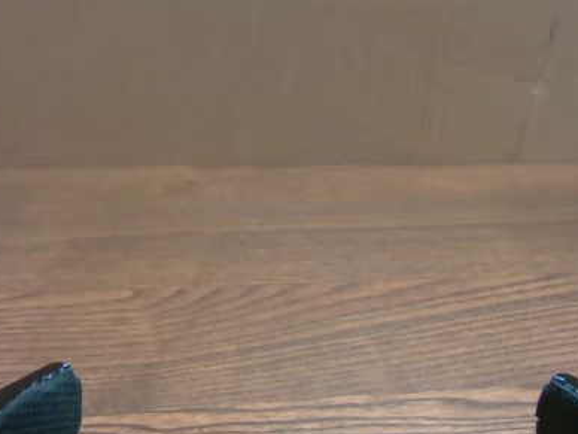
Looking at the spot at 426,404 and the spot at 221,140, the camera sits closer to the spot at 426,404.
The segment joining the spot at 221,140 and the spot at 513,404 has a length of 17.1 inches.
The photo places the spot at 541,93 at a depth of 23.8 inches.
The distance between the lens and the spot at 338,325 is 14.2 inches.
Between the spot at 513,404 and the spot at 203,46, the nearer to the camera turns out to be the spot at 513,404.
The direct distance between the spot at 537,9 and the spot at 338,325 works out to 17.9 inches.
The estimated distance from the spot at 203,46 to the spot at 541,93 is 16.7 inches.
